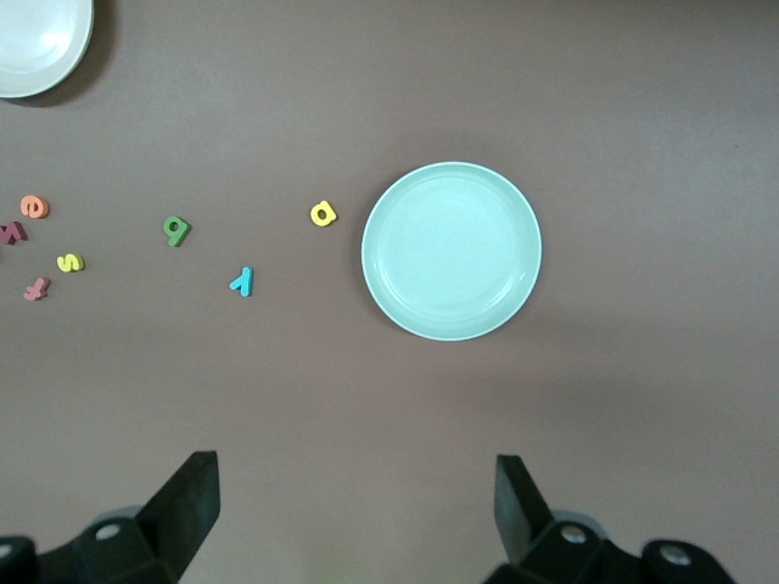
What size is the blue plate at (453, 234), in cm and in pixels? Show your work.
True span ≈ 19.8 cm
Edges: (362, 251), (541, 251)
Apparent span = 541 - 362 = 179 px
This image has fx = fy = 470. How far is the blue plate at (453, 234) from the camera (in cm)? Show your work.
Depth = focal length · true span / apparent span = 470 · 19.8 / 179 = 52.0 cm
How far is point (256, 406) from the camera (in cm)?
58.8
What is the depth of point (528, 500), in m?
0.118
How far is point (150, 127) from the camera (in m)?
0.521
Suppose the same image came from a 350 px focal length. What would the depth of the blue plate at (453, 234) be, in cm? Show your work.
Depth = focal length · true span / apparent span = 350 · 19.8 / 179 = 38.7 cm
